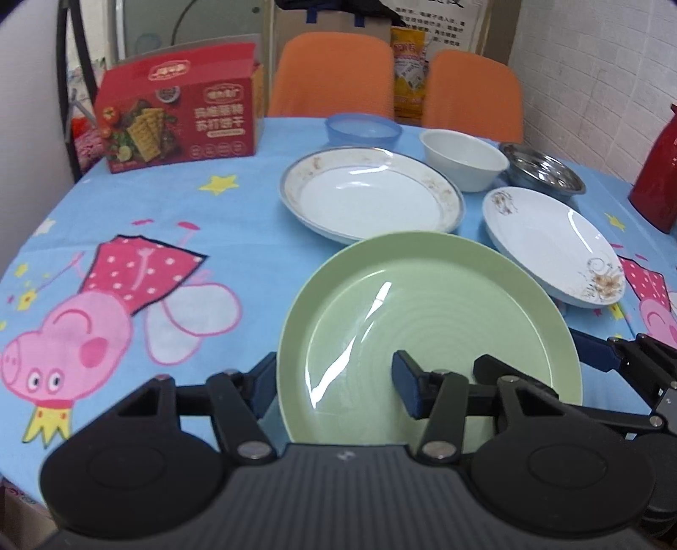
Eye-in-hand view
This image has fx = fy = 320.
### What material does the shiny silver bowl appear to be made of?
The silver bowl appears to be made of metal.

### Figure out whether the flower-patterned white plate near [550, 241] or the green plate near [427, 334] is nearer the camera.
green plate

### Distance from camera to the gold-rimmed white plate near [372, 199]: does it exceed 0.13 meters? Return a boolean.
True

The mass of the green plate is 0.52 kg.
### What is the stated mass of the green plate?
The stated mass of the green plate is 0.52 kg.

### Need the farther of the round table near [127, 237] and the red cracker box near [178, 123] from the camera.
red cracker box

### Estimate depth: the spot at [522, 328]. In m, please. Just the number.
0.177

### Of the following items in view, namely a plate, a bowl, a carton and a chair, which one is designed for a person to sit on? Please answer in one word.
Chair

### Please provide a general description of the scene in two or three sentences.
A table covered with a blue cartoon-print cloth holds several plates and bowls, together with a red printed carton. A green plate is in the foreground beside the black gripper fingers. Two orange chairs stand behind the table, and a pale tiled wall is visible on the right.

